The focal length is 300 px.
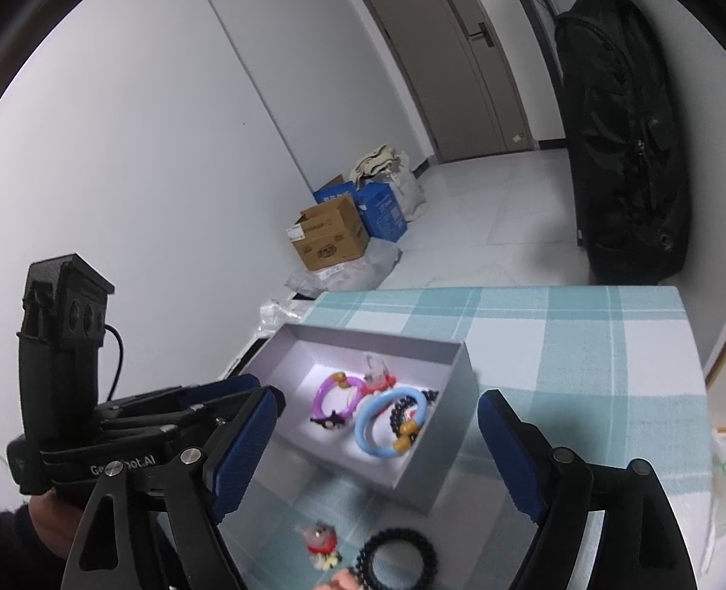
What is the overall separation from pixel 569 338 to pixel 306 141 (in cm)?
147.6

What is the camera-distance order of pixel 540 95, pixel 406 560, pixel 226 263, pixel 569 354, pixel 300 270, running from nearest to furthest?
pixel 406 560, pixel 569 354, pixel 226 263, pixel 300 270, pixel 540 95

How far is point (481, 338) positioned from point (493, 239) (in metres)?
1.036

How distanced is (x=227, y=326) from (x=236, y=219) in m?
0.417

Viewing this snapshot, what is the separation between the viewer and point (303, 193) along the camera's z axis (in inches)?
52.95

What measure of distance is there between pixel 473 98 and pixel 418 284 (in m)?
1.755

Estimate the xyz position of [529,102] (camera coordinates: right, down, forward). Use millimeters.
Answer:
(1186, -1435, 1621)

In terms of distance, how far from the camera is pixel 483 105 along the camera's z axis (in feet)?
6.024

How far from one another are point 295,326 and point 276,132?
4.110 feet

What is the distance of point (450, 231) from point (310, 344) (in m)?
1.200

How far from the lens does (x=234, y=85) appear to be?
99.2 cm

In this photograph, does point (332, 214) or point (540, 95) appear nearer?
point (332, 214)

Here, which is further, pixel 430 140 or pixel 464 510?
pixel 430 140

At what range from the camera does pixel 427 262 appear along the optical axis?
3.966 feet

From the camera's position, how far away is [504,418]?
8.4 cm

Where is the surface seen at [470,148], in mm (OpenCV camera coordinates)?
(858, -1212, 2140)

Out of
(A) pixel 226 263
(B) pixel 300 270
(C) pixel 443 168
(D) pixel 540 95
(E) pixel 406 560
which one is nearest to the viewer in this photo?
(E) pixel 406 560

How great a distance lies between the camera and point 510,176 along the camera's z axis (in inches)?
63.04

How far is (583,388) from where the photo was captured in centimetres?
16.2

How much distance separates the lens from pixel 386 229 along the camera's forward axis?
1.387 m

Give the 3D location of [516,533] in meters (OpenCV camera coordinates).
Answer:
(0.084, 0.133, 0.112)

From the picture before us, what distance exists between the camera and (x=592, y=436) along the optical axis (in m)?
0.132

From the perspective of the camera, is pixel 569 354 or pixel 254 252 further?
pixel 254 252
